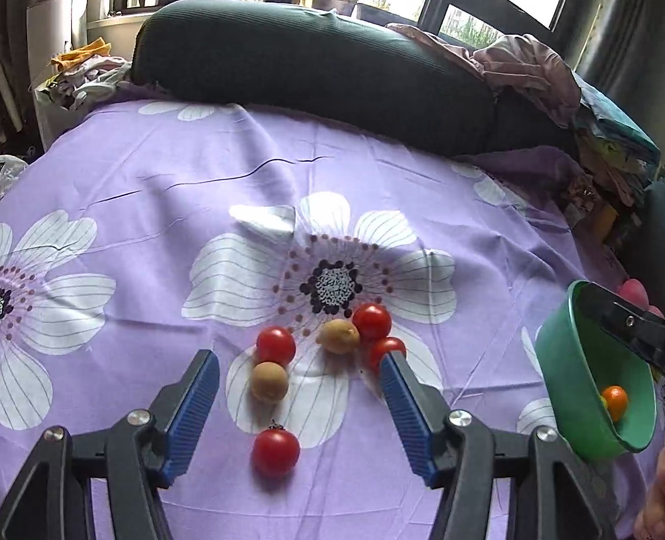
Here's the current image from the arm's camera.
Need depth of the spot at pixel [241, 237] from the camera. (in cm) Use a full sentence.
From the viewpoint of this photo, the spot at pixel [241, 237] is 24.0 cm away.
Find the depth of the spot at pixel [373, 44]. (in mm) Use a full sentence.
The camera sees the spot at pixel [373, 44] at a depth of 463 mm.
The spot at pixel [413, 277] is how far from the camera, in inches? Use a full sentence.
The distance between the lens and the spot at pixel [413, 277] is 10.8 in.
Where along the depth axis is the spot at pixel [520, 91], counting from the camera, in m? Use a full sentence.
The distance between the lens and the spot at pixel [520, 91] is 0.521 m.
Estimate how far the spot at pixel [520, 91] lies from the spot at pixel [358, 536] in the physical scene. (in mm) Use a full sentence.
The distance of the spot at pixel [358, 536] from the spot at pixel [520, 91] is about 785 mm.
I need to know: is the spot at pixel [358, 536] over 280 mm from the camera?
nope
